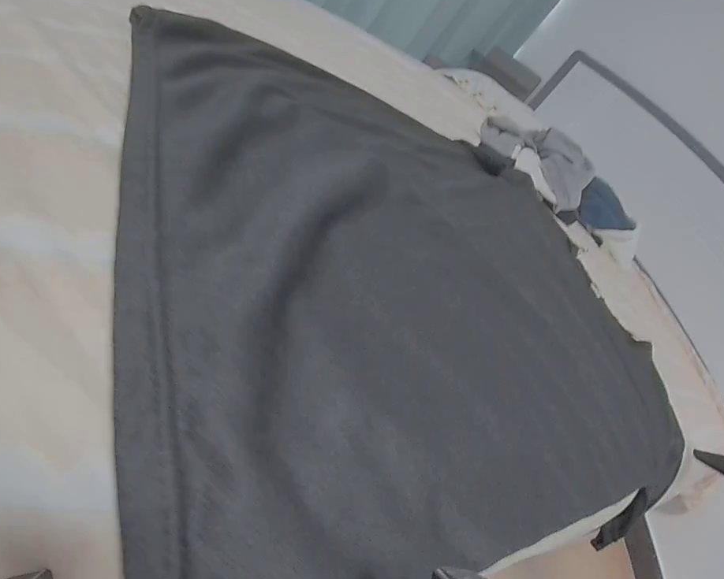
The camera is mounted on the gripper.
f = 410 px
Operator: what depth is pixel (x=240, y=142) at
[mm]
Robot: Depth: 202 mm.
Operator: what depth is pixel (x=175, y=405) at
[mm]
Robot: Depth: 94 mm.
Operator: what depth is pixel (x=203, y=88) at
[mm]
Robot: Depth: 224 mm.
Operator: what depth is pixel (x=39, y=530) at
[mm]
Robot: Depth: 59 mm.
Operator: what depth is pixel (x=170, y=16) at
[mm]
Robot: Depth: 283 mm.
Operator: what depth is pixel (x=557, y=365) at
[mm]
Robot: Depth: 284 mm.
